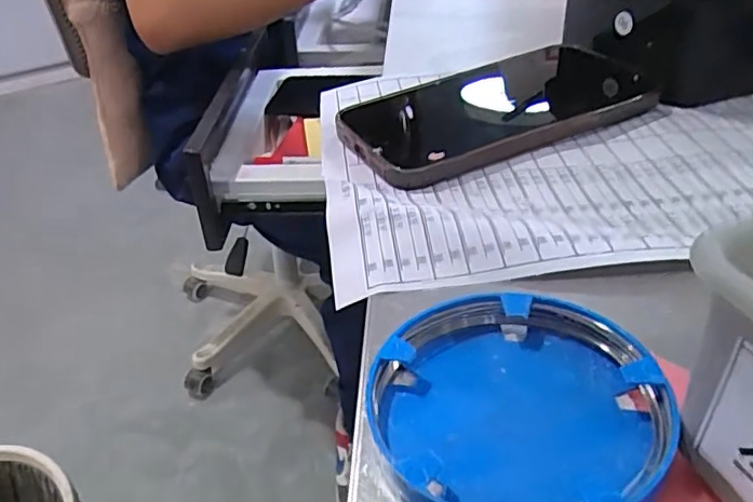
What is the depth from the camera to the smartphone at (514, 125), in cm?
33.5
